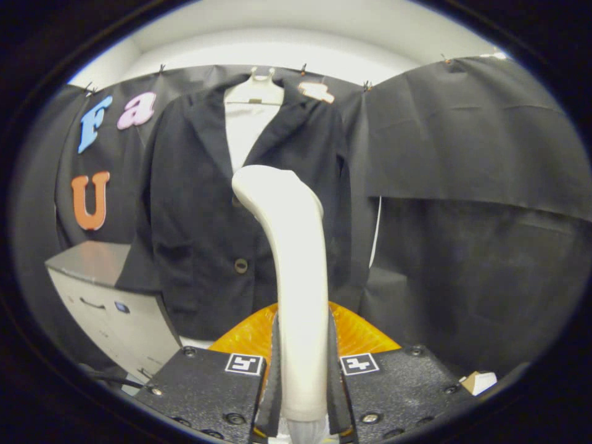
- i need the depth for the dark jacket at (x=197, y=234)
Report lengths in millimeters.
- Around 301 mm.
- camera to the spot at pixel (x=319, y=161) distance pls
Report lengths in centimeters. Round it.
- The camera is 36 cm from the spot at pixel (x=319, y=161).
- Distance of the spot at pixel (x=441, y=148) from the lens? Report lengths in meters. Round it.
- Depth: 0.49 m.
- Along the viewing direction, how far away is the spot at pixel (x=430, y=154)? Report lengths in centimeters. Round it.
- It's about 54 cm away.
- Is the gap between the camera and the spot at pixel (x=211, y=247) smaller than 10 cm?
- no
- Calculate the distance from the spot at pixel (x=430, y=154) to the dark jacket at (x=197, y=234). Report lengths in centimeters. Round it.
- Estimated: 73 cm.
